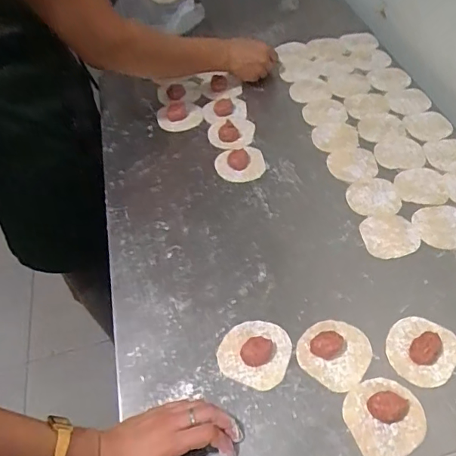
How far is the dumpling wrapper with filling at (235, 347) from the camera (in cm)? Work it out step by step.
Edge pixels: (215, 355), (291, 355)
Real size ≈ 9.0 cm
Size in the image = 291 − 215 = 76 px
Focal length ≈ 470 px
Depth = focal length × real size ÷ size in the image = 470 × 9.0 ÷ 76 = 55.7 cm
